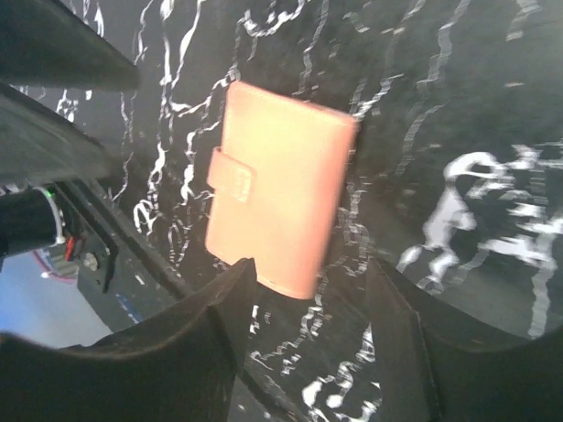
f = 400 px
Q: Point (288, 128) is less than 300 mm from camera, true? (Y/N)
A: Y
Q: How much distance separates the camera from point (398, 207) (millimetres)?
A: The range from the camera to point (398, 207) is 191 mm.
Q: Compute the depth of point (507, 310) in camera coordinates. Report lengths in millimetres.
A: The camera sees point (507, 310) at a depth of 168 mm.
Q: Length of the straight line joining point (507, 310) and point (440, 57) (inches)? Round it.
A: Going straight from point (507, 310) to point (440, 57) covers 5 in.
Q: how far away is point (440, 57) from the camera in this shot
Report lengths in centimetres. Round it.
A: From where the picture was taken, point (440, 57) is about 16 cm away.
